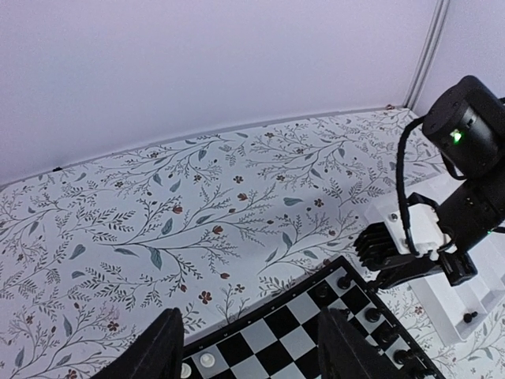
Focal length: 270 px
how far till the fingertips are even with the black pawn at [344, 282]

0.174 m

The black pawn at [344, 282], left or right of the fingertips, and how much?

0.122 m to the right

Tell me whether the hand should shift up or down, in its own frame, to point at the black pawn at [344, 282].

down

